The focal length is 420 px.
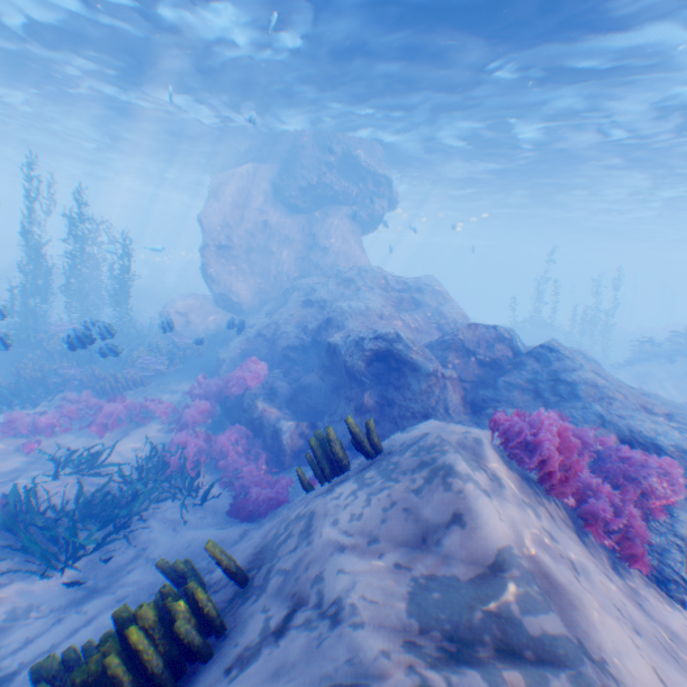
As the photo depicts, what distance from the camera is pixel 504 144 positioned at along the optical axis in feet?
70.6

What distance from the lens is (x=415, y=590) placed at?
3.39 meters

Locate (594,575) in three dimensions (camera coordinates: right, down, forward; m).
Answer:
(2.52, 2.31, 4.36)

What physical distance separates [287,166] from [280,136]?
1985mm

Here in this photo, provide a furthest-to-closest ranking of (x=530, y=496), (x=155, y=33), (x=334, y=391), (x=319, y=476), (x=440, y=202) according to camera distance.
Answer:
1. (x=440, y=202)
2. (x=155, y=33)
3. (x=334, y=391)
4. (x=319, y=476)
5. (x=530, y=496)

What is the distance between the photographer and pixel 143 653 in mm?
3566

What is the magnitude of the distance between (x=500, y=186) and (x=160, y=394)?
91.5 feet

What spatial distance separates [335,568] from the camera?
12.4 feet

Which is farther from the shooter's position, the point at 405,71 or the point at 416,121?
the point at 416,121

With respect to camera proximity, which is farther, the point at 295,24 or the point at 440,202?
the point at 440,202

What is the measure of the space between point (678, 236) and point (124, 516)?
5660 cm

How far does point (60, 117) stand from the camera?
24500mm

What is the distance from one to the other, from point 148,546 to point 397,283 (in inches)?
539

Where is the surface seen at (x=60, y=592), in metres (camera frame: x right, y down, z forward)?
(-4.27, 3.73, 6.58)

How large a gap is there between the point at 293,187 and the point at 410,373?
1583cm

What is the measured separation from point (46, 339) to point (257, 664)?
18.1m

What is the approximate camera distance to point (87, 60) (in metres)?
16.5

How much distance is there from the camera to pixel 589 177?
25.9 metres

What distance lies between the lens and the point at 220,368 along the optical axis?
15618 mm

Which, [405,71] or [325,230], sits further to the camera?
[325,230]

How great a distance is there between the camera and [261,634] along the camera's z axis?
142 inches

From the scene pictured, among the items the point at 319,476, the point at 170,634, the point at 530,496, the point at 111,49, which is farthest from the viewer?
the point at 111,49

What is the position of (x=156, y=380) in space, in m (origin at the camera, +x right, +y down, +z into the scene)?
(-6.81, 1.29, 15.37)
